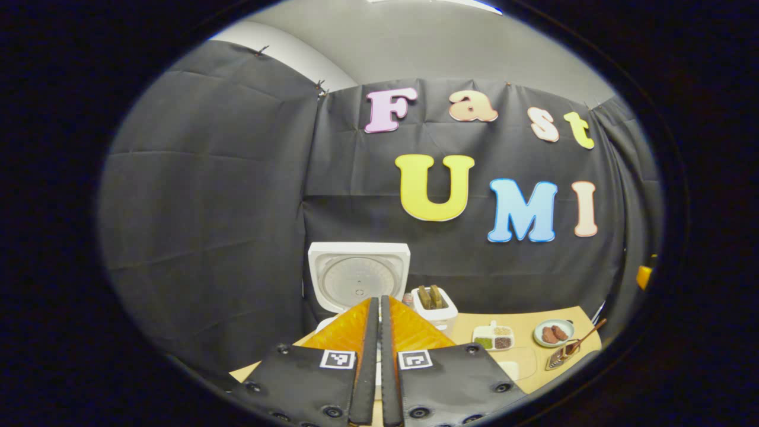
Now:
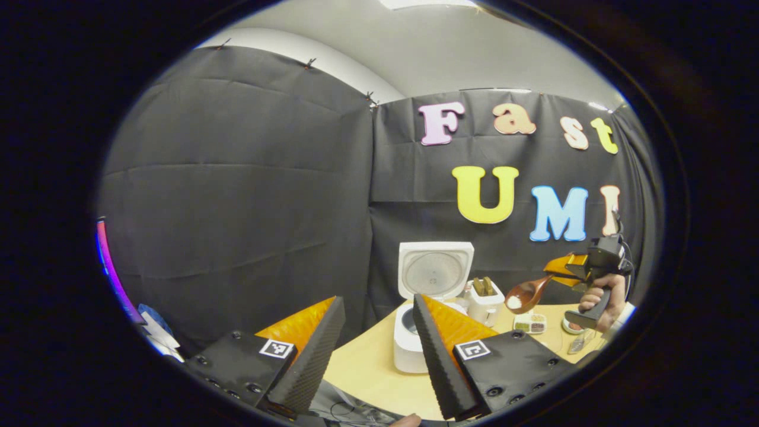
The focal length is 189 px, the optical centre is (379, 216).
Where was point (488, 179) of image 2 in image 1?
[437, 169]
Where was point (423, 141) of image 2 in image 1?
[367, 128]
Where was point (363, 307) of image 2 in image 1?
[301, 314]
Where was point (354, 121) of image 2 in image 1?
[296, 108]
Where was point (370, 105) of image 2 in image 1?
[319, 93]
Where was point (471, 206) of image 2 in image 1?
[416, 200]
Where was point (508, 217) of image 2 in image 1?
[461, 214]
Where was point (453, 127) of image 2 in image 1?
[402, 113]
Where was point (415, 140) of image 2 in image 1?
[358, 127]
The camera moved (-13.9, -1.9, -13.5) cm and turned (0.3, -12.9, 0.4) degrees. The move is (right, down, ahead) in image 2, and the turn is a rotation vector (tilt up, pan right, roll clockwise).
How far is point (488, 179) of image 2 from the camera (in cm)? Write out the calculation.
In image 1: (437, 169)
Lens distortion: too large to triangulate
Estimated depth ≈ 89.9 cm
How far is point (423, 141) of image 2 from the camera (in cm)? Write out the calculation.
In image 1: (367, 128)
Lens distortion: too large to triangulate
Estimated depth ≈ 111.9 cm
